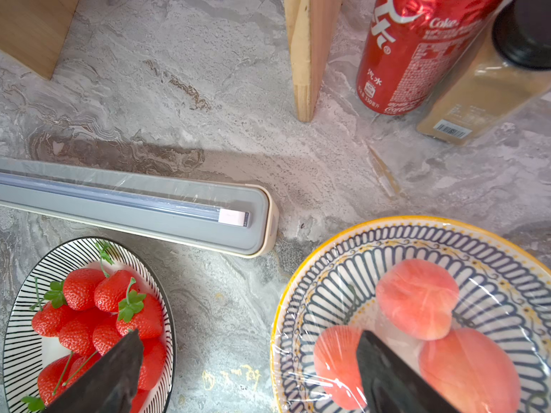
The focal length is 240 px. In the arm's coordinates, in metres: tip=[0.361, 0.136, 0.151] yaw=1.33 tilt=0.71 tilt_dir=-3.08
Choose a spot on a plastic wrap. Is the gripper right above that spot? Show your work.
Plastic wrap: pixel (208, 215)
Where the gripper would land: (278, 304)
Error right in the picture ~ -0.050 m
Error up in the picture ~ 0.064 m
Picture right, in the arm's axes = (cos(yaw), sin(yaw)) = (cos(1.33), sin(1.33)) = (0.238, 0.971)
Picture up, in the arm's axes = (-sin(yaw), cos(yaw)) = (-0.971, 0.238)
Move = error right * picture right + error up * picture up = -0.050 * (0.238, 0.971) + 0.064 * (-0.971, 0.238) = (-0.074, -0.033) m
Target = tip + move = (0.361, 0.136) + (-0.074, -0.033) = (0.287, 0.103) m
Length of the move = sqrt((-0.074)**2 + (-0.033)**2) = 0.081 m
Lined up (within 0.02 m)? 0.081 >= 0.02, so no
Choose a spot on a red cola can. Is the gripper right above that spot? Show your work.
Red cola can: pixel (422, 33)
Where the gripper would land: (278, 304)
Error right in the picture ~ 0.095 m
Error up in the picture ~ 0.154 m
Picture right, in the arm's axes = (cos(yaw), sin(yaw)) = (cos(1.33), sin(1.33)) = (0.238, 0.971)
Picture up, in the arm's axes = (-sin(yaw), cos(yaw)) = (-0.971, 0.238)
Move = error right * picture right + error up * picture up = 0.095 * (0.238, 0.971) + 0.154 * (-0.971, 0.238) = (-0.127, 0.129) m
Target = tip + move = (0.361, 0.136) + (-0.127, 0.129) = (0.234, 0.265) m
Length of the move = sqrt((-0.127)**2 + 0.129**2) = 0.181 m
Lined up (within 0.02 m)? 0.181 >= 0.02, so no
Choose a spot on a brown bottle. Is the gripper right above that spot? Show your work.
Brown bottle: pixel (509, 67)
Where the gripper would land: (278, 304)
Error right in the picture ~ 0.136 m
Error up in the picture ~ 0.129 m
Picture right, in the arm's axes = (cos(yaw), sin(yaw)) = (cos(1.33), sin(1.33)) = (0.238, 0.971)
Picture up, in the arm's axes = (-sin(yaw), cos(yaw)) = (-0.971, 0.238)
Move = error right * picture right + error up * picture up = 0.136 * (0.238, 0.971) + 0.129 * (-0.971, 0.238) = (-0.093, 0.163) m
Target = tip + move = (0.361, 0.136) + (-0.093, 0.163) = (0.268, 0.299) m
Length of the move = sqrt((-0.093)**2 + 0.163**2) = 0.188 m
Lined up (within 0.02 m)? 0.188 >= 0.02, so no
